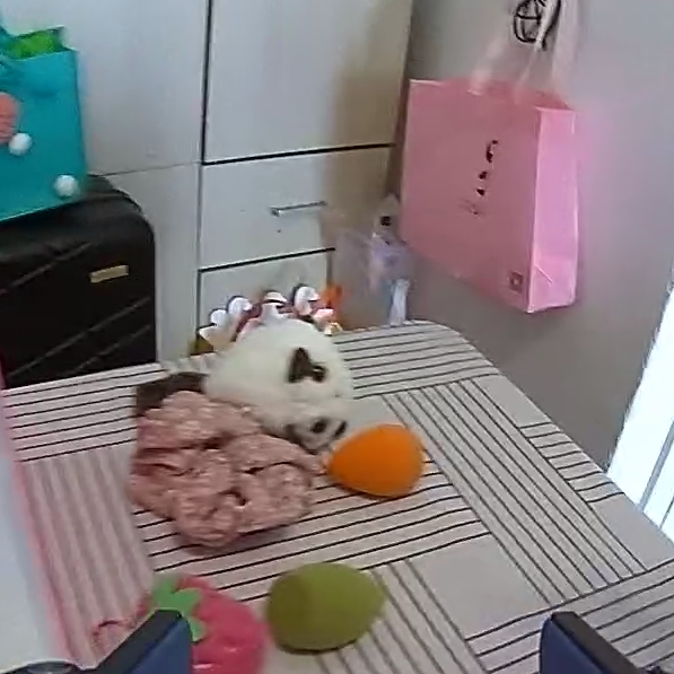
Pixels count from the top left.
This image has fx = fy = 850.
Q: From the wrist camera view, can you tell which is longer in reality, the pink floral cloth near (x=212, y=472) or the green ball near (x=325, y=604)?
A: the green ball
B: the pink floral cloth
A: B
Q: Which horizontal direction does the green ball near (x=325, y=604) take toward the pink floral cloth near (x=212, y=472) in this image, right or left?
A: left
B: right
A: A
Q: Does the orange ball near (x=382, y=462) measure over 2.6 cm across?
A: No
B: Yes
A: B
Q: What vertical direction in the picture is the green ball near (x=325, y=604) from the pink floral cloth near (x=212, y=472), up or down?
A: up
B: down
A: B
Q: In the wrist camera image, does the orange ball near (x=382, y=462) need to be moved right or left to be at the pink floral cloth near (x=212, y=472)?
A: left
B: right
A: A
